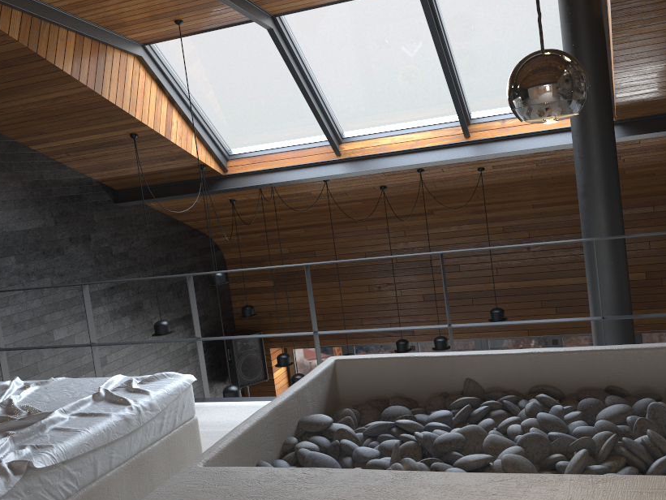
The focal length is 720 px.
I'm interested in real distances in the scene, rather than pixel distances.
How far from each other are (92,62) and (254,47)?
55.3 inches

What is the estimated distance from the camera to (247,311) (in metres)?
8.53

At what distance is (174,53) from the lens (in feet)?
21.8

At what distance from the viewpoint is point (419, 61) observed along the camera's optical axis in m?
6.32

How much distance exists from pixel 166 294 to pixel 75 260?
1624mm

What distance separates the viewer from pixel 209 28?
20.3 feet

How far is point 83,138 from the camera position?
22.3ft

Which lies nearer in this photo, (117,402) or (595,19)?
(117,402)

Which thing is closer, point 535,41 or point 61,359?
point 535,41

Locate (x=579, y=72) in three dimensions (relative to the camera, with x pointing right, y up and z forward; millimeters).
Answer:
(437, 314, 1257)

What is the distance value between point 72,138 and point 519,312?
5545 millimetres

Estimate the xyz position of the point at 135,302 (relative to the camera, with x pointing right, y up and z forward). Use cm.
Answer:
(-227, -60, 833)

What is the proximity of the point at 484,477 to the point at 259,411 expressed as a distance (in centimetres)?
110

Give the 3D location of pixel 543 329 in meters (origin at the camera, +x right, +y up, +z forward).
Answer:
(2.62, -0.99, 8.87)

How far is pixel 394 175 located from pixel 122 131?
280cm

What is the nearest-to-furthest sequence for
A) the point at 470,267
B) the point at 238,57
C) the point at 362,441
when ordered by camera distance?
the point at 362,441 → the point at 238,57 → the point at 470,267

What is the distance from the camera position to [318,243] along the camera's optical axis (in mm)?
9709

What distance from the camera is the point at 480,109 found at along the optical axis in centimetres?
672

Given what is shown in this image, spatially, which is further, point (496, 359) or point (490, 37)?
point (490, 37)

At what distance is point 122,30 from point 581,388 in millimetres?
4792

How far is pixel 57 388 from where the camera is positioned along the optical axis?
3449 millimetres

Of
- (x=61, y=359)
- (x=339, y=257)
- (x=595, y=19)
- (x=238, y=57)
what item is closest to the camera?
(x=595, y=19)

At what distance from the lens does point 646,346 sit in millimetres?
2987
